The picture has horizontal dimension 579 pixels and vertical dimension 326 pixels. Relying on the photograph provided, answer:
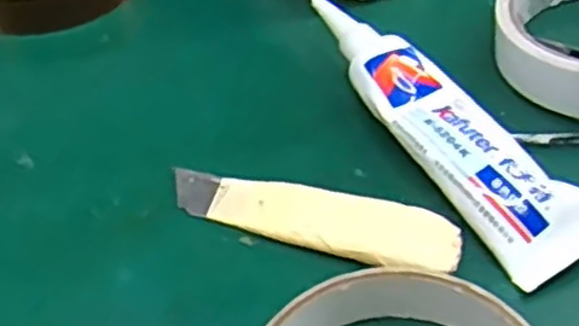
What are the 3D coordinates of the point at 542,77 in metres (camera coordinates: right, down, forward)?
(0.095, -0.032, 0.311)

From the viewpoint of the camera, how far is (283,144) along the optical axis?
30.5 centimetres

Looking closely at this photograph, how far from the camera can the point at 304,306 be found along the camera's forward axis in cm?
23.0

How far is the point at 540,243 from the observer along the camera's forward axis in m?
0.251

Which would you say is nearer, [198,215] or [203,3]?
[198,215]

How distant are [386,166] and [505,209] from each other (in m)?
0.047

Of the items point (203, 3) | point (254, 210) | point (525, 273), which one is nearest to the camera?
point (525, 273)

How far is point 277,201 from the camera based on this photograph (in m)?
0.278

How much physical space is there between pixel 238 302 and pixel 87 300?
49mm

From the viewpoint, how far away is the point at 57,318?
0.257m

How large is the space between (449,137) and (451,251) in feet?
0.137

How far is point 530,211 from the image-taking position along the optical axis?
0.255 meters

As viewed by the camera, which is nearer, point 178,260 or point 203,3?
point 178,260

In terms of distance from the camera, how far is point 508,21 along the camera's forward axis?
306 millimetres

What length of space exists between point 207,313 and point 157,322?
16 mm

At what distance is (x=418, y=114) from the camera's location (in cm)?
28.4

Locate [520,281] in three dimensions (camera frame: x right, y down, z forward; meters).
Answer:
(0.070, 0.036, 0.249)

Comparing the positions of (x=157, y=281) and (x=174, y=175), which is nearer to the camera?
(x=157, y=281)

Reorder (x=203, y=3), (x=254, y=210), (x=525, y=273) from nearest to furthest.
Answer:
1. (x=525, y=273)
2. (x=254, y=210)
3. (x=203, y=3)

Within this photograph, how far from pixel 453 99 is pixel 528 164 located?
0.040 m

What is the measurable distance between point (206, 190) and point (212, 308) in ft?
0.157

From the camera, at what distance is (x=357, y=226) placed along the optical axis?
0.265 meters

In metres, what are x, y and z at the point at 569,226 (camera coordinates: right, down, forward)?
(0.086, 0.019, 0.251)
